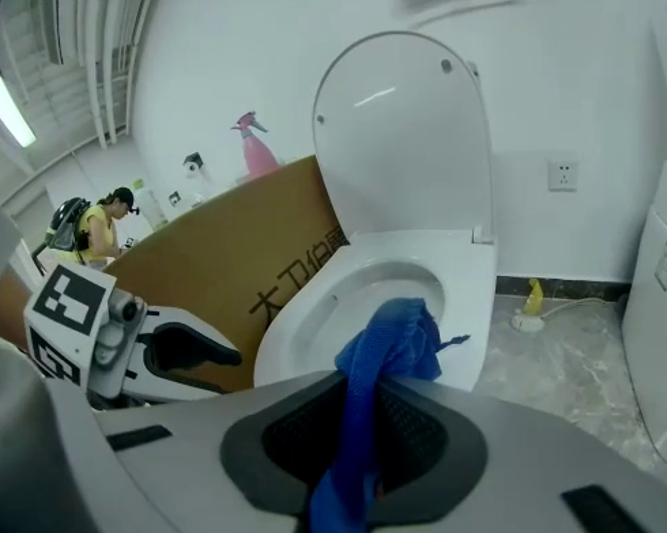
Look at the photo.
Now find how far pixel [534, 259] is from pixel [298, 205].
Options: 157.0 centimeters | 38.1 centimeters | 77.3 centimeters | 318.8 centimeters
77.3 centimeters
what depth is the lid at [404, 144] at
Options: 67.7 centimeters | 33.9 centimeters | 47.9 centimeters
33.9 centimeters
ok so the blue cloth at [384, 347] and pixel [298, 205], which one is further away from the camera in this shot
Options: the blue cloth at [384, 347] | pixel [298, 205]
pixel [298, 205]
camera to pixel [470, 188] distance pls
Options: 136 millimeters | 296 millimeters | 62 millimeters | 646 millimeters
296 millimeters
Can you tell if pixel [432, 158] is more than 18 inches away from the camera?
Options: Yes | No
No
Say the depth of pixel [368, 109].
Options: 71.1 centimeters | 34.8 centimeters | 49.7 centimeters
34.8 centimeters
